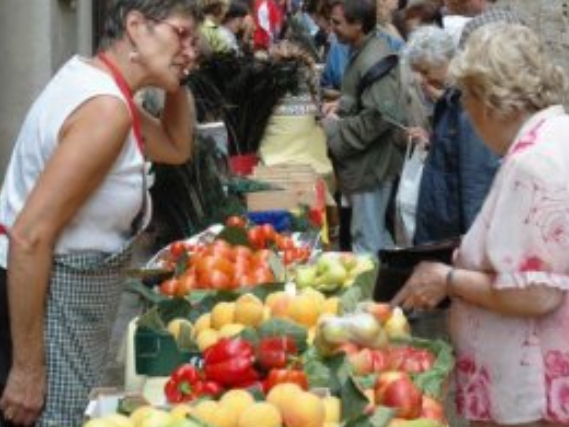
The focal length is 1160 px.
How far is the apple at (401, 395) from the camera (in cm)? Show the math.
Endpoints: (374, 395), (422, 395)
Physical size ≈ 11.6 cm
Apparent size = 422 - 374 = 48 px
Distance from the camera = focal length * physical size / apparent size = 1160 * 11.6 / 48 = 280.3 cm
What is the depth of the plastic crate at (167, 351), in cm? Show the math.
Endpoints: (134, 352), (196, 352)
Physical size ≈ 17.8 cm
Apparent size = 196 - 134 = 62 px
Distance from the camera = focal length * physical size / apparent size = 1160 * 17.8 / 62 = 333.0 cm
